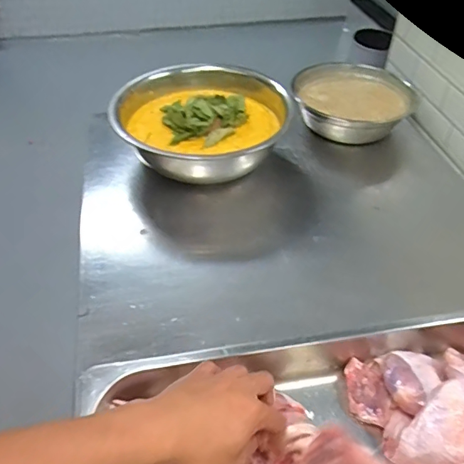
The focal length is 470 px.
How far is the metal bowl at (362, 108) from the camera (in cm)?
104.2
